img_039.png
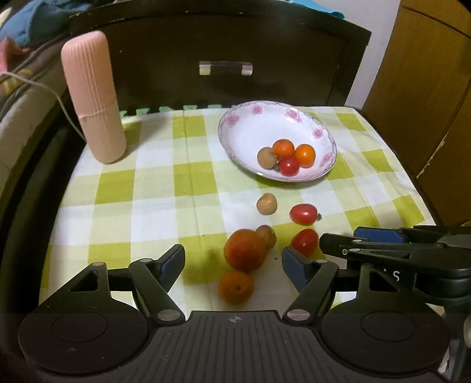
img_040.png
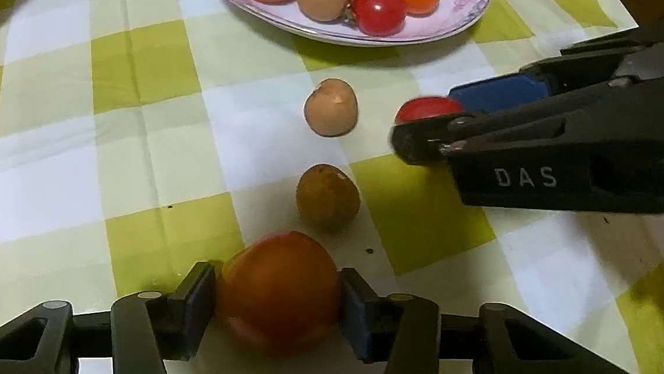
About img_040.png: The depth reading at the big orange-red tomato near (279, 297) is 4.9 inches.
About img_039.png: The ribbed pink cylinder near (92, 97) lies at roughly 7.7 inches from the camera.
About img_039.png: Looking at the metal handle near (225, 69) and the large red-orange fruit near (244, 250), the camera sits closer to the large red-orange fruit.
